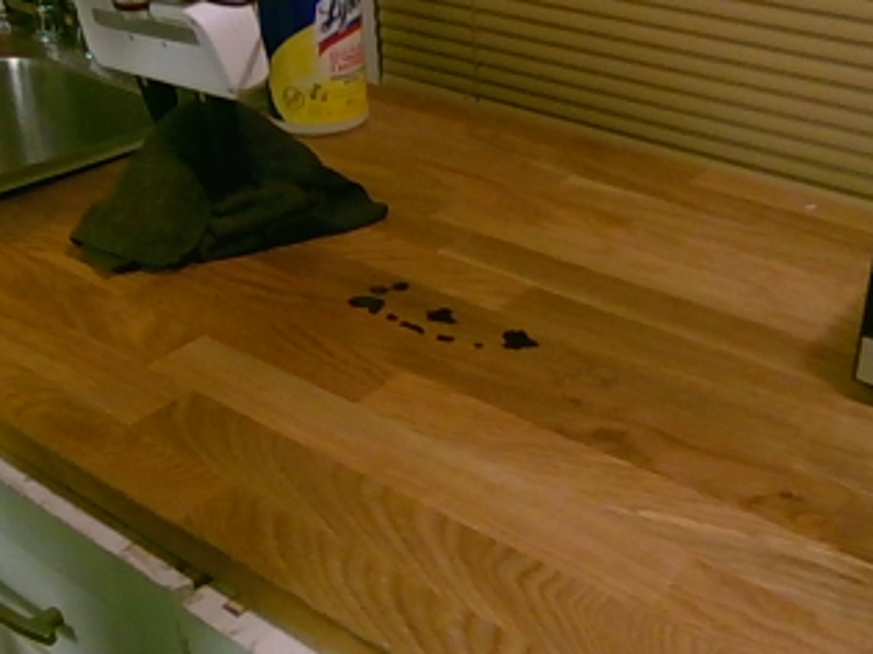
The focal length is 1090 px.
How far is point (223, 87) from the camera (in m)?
0.816
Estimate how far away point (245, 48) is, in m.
0.807
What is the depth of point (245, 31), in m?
0.805
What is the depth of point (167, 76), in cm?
86.1
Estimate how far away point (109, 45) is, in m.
0.895
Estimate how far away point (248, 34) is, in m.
0.807
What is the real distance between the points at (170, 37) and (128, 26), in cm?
5.6
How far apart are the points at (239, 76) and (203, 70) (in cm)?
3.4
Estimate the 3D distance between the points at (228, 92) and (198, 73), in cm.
3.4
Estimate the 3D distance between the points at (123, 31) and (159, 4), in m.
0.091
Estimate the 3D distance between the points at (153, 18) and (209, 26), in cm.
7.7
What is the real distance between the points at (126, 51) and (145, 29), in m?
0.043
